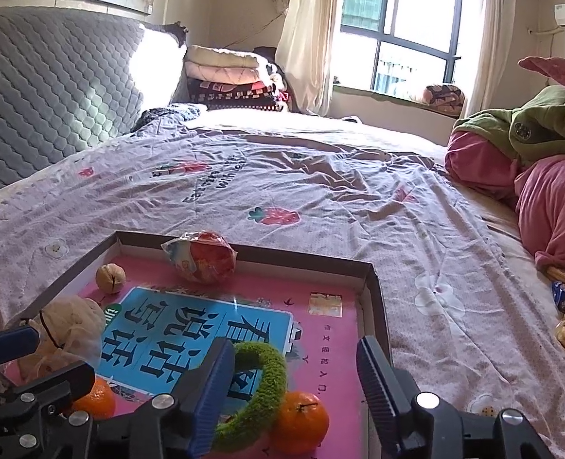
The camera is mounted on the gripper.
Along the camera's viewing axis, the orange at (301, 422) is 5.3 inches out.
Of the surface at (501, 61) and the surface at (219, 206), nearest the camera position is the surface at (219, 206).
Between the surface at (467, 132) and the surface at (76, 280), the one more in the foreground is the surface at (76, 280).
